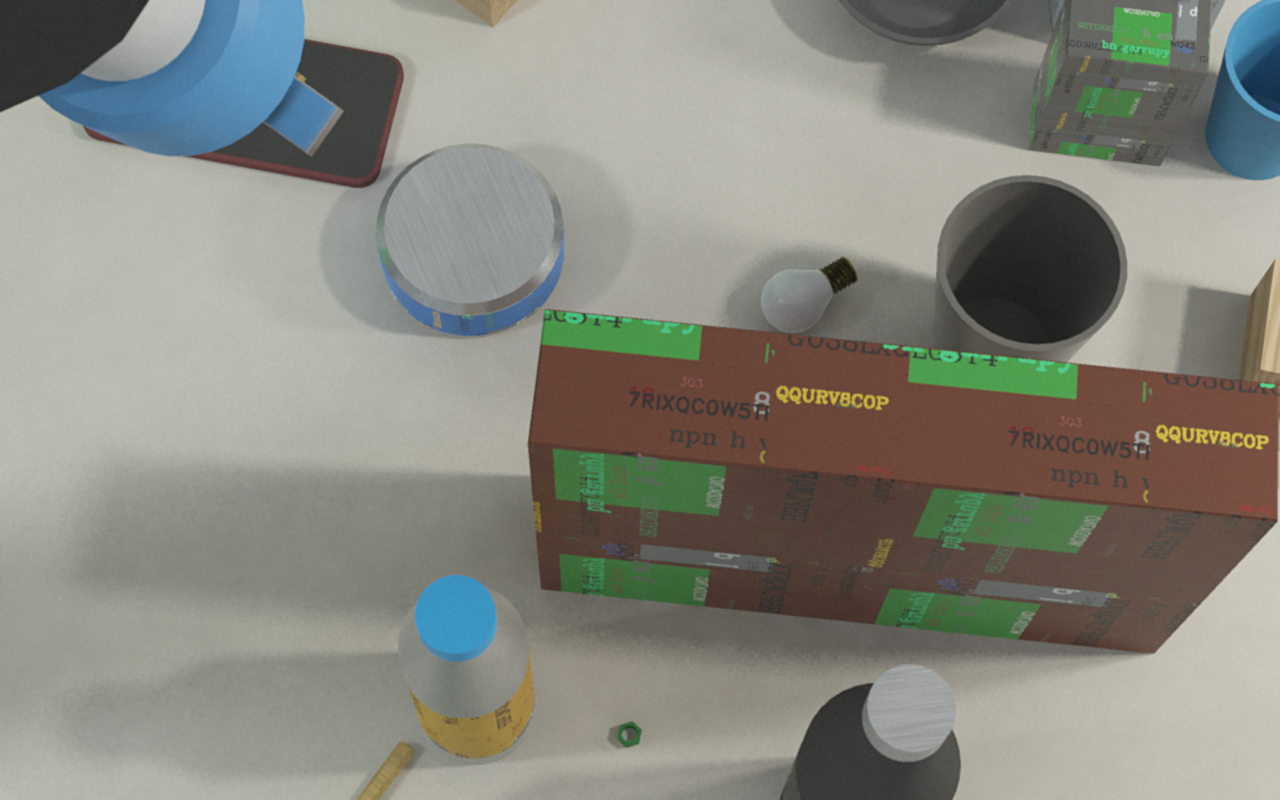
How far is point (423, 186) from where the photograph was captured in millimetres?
1073

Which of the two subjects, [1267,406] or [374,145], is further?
[374,145]

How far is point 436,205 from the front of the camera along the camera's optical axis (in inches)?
42.11

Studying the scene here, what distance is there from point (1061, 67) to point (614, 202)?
8.52 inches

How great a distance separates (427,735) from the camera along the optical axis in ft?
3.305

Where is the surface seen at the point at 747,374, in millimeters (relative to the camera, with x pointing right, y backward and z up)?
(39, -865, 9)

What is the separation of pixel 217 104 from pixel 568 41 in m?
0.470

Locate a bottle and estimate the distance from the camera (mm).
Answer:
(468, 670), 894 mm

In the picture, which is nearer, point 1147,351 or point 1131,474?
point 1131,474

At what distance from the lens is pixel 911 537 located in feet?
2.998

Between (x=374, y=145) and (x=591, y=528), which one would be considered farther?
(x=374, y=145)

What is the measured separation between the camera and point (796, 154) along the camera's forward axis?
1.120 meters

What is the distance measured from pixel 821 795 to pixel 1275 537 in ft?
0.985

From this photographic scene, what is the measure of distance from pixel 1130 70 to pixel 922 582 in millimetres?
250

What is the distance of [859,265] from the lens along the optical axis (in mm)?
1101

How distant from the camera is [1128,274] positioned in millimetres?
1101

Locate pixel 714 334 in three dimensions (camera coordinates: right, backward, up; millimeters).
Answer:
(27, -870, 24)

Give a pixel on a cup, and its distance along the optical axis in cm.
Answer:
(1026,270), 106.5 cm

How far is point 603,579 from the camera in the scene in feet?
3.341
